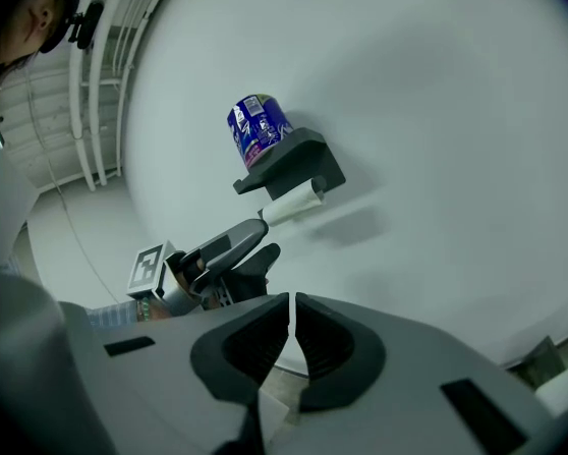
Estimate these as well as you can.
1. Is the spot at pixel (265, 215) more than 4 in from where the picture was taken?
yes
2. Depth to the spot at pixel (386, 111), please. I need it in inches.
Somewhere near 6.7 in.
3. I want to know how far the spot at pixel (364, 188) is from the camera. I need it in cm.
It's roughly 24.0 cm from the lens.
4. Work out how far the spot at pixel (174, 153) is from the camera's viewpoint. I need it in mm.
Around 532 mm.
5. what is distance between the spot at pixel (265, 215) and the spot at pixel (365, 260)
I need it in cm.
Roughly 22.2 cm in a straight line.
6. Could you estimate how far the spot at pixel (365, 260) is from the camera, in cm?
Estimated at 29.1 cm.
